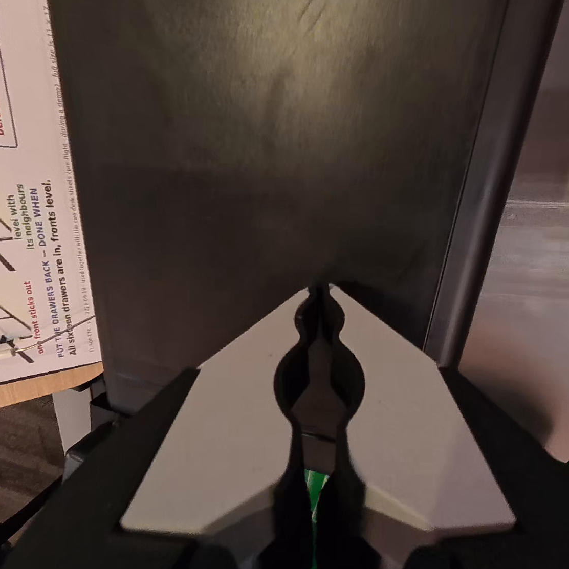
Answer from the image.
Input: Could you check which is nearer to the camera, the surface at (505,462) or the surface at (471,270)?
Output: surface at (505,462)
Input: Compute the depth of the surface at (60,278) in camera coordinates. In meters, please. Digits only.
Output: 0.283
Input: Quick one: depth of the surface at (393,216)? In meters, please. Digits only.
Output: 0.136
